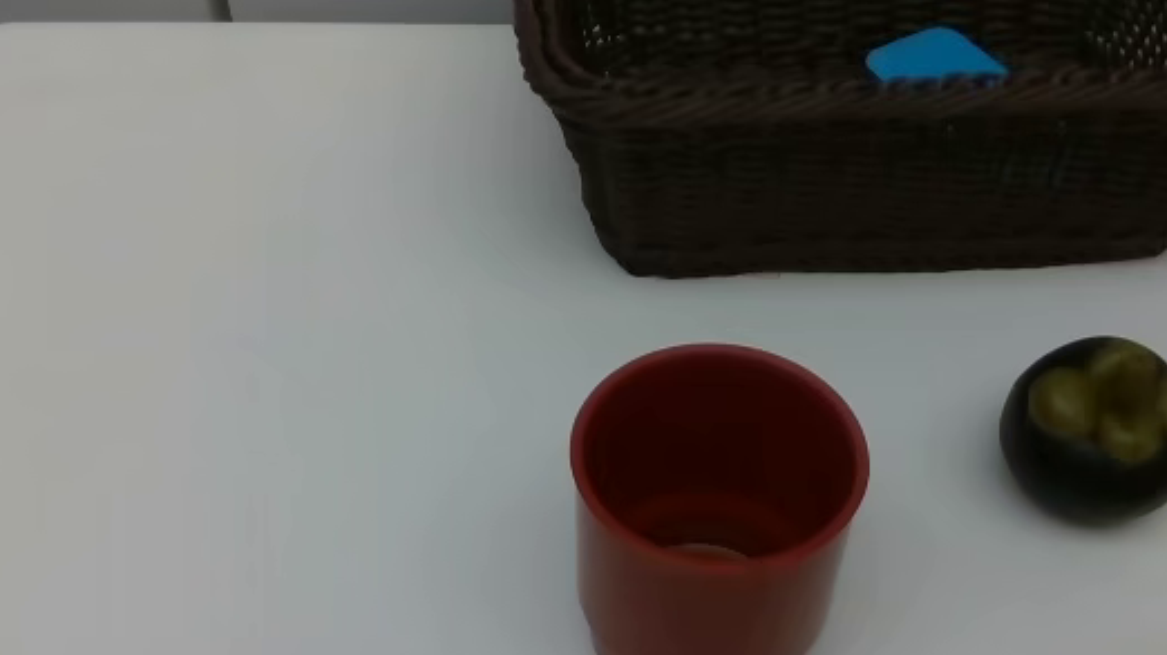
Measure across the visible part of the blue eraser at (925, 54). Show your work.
Physical size ≈ 4.8 cm
Endpoints: (868, 58), (982, 51)
Apparent size = sqrt((982 - 868)^2 + (58 - 51)^2) = 114 px
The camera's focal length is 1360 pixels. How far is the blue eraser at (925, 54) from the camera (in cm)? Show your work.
Distance = focal length * physical size / apparent size = 1360 * 4.8 / 114 = 57.3 cm
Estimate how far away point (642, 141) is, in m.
0.459
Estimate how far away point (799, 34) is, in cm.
62.2
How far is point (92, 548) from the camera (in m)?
0.439
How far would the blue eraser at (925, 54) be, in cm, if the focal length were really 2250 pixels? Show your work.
Distance = focal length * physical size / apparent size = 2250 * 4.8 / 114 = 94.7 cm
